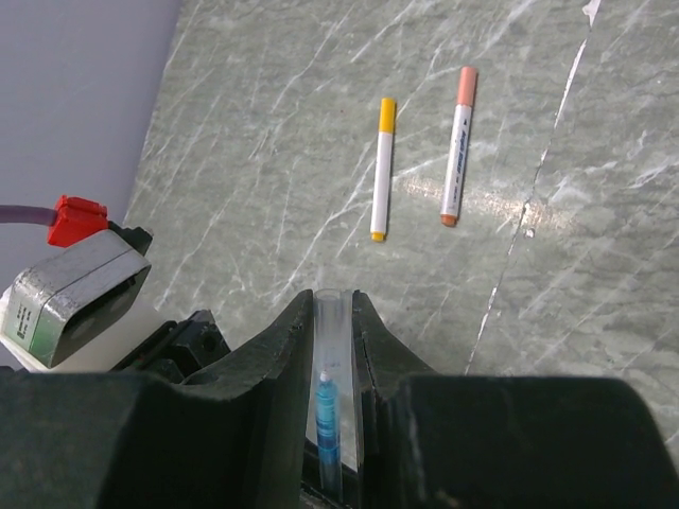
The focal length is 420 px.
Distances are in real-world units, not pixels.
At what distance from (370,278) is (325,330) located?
0.215m

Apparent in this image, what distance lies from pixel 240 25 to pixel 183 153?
16.6 centimetres

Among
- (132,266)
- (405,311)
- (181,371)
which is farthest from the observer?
(405,311)

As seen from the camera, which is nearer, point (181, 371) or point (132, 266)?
point (132, 266)

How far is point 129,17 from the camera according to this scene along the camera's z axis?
0.539 metres

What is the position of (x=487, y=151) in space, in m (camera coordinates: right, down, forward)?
(0.106, -0.077, 0.315)

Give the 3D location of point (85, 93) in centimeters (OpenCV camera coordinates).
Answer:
(-33.4, -20.2, 52.6)

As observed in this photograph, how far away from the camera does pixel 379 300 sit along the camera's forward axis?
354mm

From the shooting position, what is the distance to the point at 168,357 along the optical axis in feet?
0.624

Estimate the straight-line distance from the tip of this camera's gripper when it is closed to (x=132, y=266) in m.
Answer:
0.082

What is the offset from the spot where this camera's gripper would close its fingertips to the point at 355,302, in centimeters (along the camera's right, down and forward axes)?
(0.8, -0.3, -1.8)

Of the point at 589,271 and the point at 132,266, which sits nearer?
the point at 132,266

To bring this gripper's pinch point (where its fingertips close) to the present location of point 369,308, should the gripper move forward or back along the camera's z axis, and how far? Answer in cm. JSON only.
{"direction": "back", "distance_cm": 2.3}

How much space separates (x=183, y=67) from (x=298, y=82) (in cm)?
20.9

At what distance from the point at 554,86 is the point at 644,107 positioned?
5.8 centimetres

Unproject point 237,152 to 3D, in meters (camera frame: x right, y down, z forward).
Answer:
(-0.123, -0.112, 0.466)

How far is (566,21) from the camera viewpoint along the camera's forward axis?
0.962 feet

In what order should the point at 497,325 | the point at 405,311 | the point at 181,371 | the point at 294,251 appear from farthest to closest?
the point at 294,251
the point at 405,311
the point at 497,325
the point at 181,371

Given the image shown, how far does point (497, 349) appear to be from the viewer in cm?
29.9

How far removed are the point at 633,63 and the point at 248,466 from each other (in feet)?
1.076

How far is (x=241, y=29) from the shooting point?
0.481 meters

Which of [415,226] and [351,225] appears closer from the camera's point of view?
[415,226]

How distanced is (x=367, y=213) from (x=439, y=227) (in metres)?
0.068

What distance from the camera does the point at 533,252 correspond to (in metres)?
0.292

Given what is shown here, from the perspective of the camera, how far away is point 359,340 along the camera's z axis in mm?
98

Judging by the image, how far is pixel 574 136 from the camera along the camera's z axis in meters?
0.284

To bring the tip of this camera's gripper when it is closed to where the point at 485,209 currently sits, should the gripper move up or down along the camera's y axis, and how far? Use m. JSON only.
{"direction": "up", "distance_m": 0.051}
